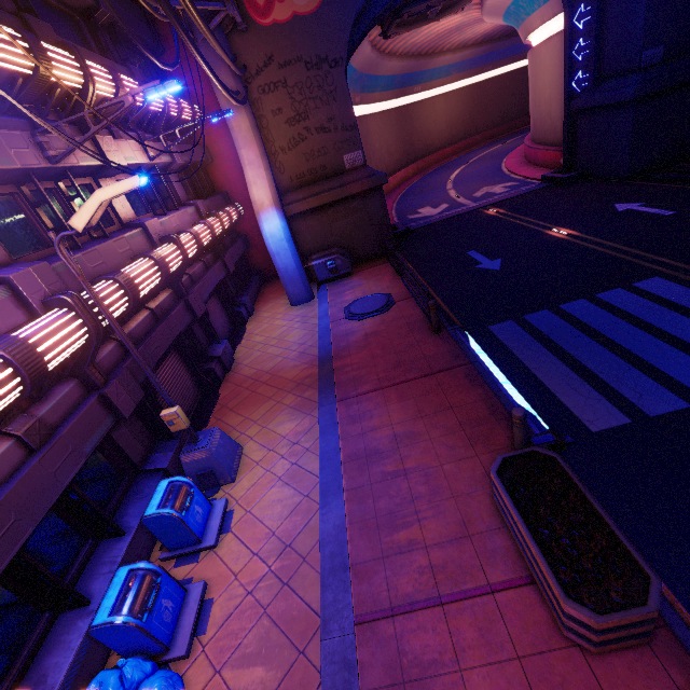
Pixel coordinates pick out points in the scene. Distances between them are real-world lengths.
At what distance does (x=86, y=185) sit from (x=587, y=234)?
681 inches

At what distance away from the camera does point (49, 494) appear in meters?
5.29

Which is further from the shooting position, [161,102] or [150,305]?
[161,102]

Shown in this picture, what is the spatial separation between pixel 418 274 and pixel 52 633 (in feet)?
49.3

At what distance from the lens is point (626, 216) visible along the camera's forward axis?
46.7 ft

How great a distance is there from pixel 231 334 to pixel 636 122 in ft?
71.8

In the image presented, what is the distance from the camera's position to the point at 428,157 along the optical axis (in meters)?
45.7

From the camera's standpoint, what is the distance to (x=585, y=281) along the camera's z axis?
10.9 metres

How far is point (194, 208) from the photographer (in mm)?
14211

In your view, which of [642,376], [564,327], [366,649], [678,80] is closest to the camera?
[366,649]

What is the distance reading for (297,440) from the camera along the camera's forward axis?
8.40 metres

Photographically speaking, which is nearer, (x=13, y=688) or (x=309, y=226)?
(x=13, y=688)

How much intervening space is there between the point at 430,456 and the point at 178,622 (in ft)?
16.6

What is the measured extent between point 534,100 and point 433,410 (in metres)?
30.8

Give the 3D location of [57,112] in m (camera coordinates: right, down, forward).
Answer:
(-7.13, -5.77, 8.56)

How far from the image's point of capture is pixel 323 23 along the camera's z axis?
47.5 feet

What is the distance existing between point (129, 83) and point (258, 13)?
7.28m

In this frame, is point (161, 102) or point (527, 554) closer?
point (527, 554)

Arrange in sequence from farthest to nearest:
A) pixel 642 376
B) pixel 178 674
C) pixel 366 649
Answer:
1. pixel 642 376
2. pixel 178 674
3. pixel 366 649

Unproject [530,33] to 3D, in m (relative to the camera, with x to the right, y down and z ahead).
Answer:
(13.31, -22.26, 24.69)

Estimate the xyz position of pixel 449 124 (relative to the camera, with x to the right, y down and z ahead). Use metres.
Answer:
(14.48, -30.67, 48.00)

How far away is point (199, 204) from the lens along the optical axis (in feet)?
47.8

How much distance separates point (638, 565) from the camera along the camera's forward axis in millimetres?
3850
